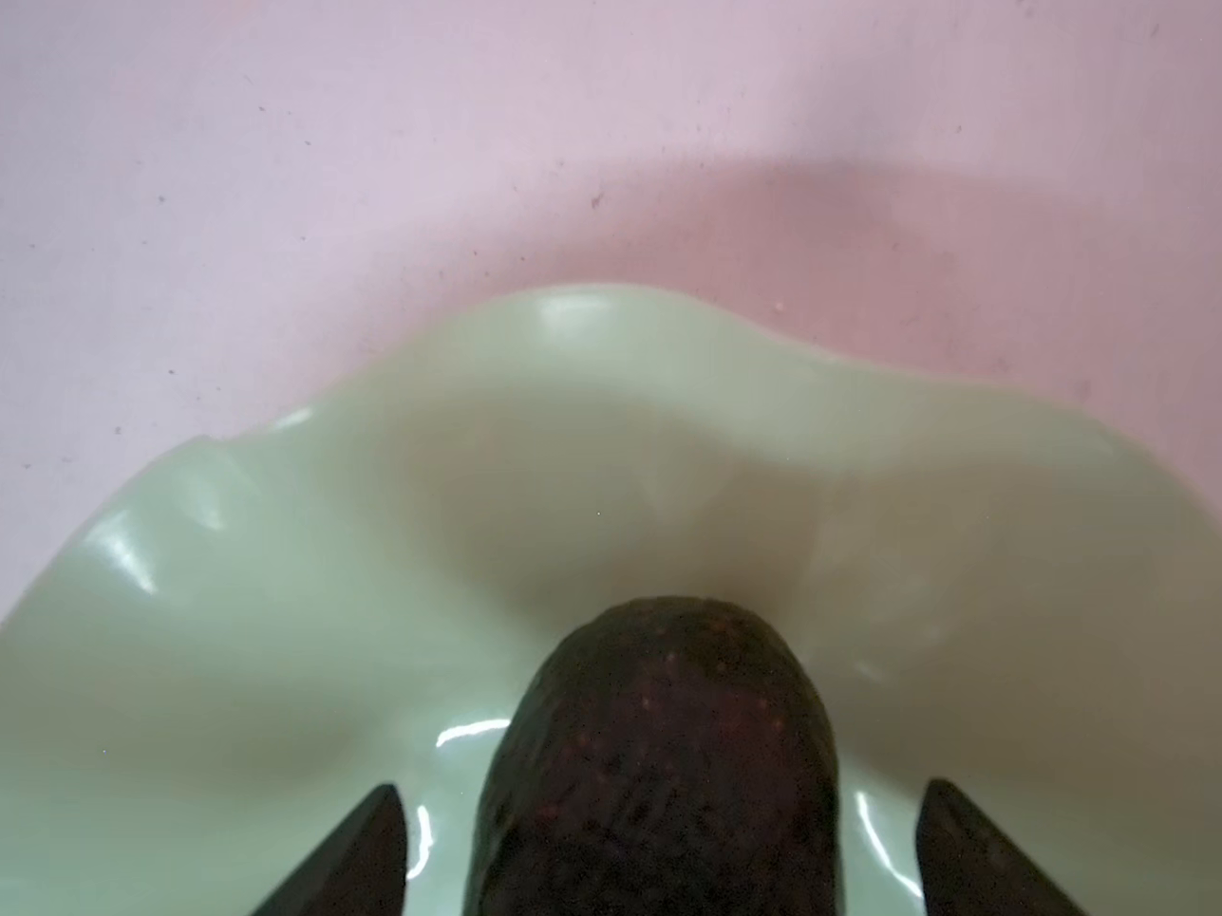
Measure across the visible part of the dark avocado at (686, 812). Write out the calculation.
Real size: about 5.3 cm
Endpoints: (479, 812), (837, 812)
Size in the image = 837 - 479 = 358 px
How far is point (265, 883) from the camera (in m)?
0.13
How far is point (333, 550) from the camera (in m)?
0.11
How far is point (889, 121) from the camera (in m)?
0.15
